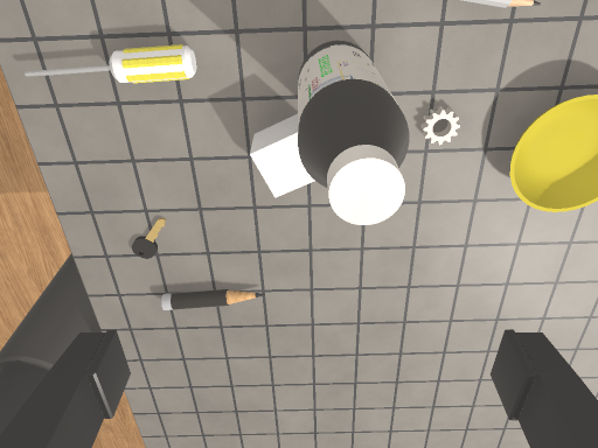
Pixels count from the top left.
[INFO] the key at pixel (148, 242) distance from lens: 15.1 inches
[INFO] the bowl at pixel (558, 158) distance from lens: 13.5 inches
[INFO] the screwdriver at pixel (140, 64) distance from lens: 11.3 inches
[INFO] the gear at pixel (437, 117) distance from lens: 12.6 inches
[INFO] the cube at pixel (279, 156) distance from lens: 12.0 inches
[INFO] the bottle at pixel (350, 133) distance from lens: 7.4 inches
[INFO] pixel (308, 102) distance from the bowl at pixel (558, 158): 9.0 inches
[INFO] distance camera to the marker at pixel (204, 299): 16.0 inches
